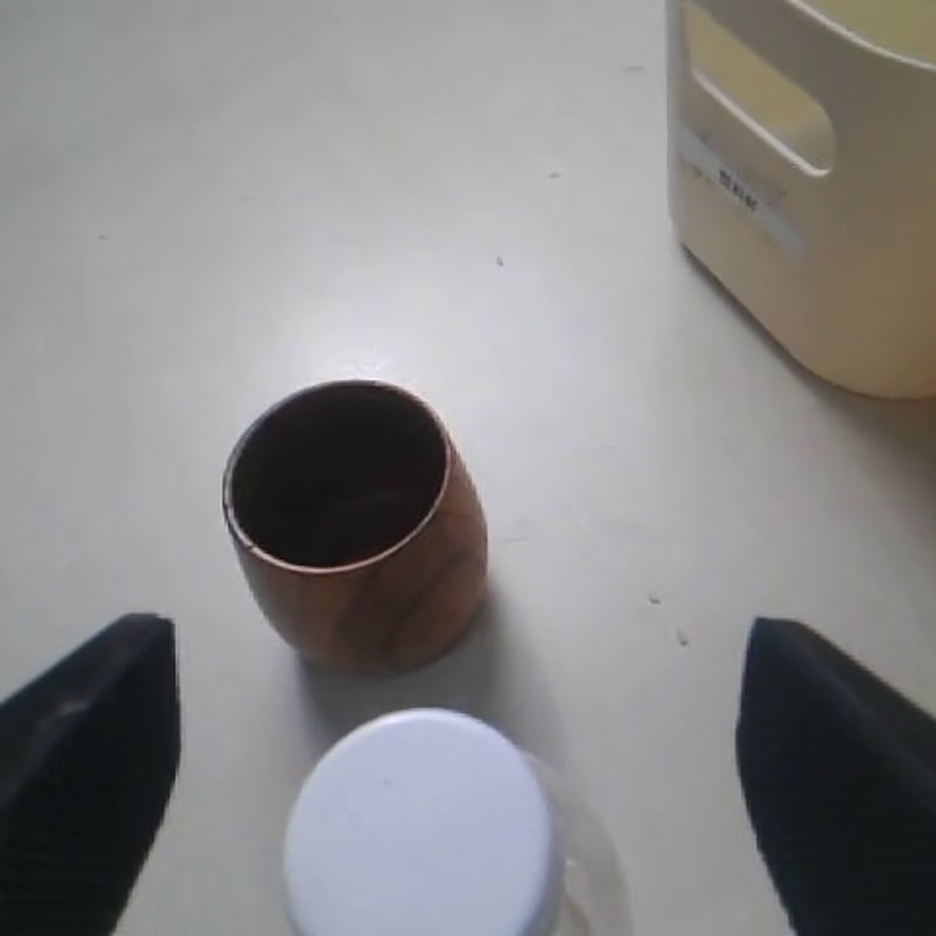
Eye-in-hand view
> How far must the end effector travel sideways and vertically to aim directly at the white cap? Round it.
0 inches left and 1 inch down.
